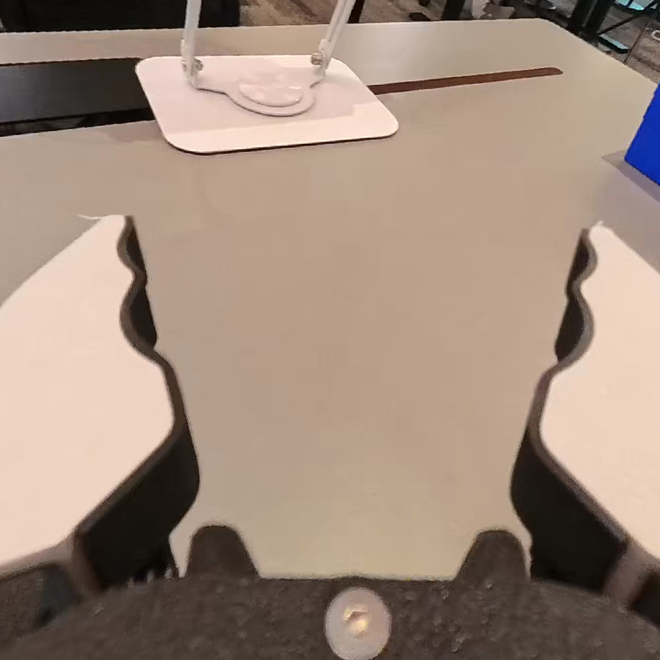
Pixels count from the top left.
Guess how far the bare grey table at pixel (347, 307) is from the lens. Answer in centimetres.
about 35.6 centimetres
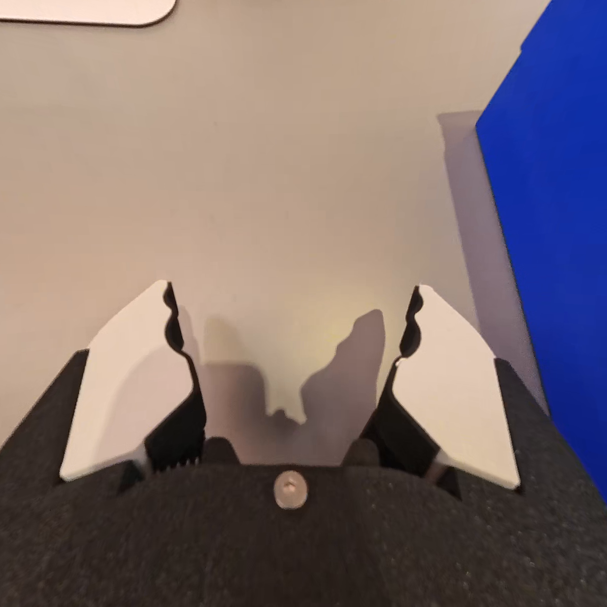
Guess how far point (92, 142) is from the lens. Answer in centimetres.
about 19.2 centimetres
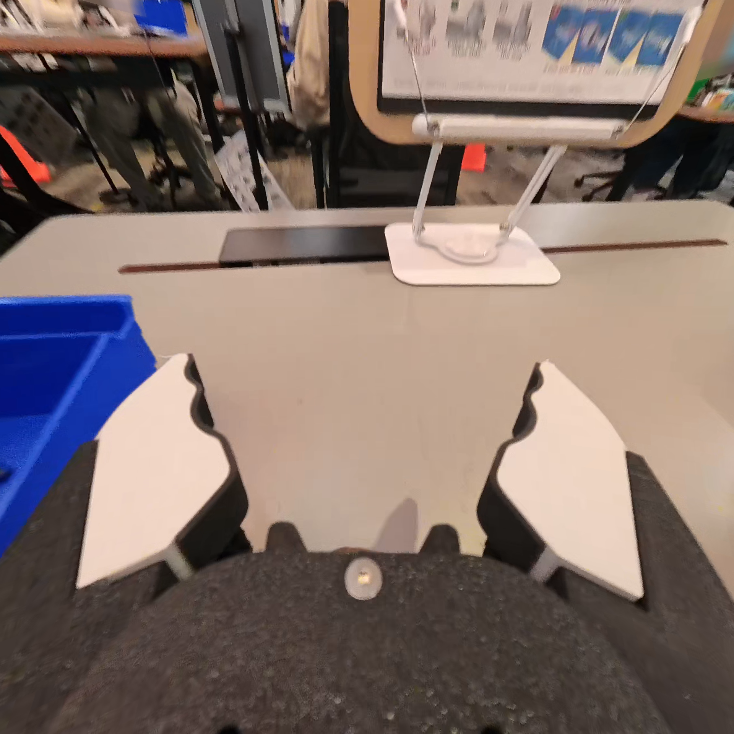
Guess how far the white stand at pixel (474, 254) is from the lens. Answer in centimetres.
about 42.5 centimetres
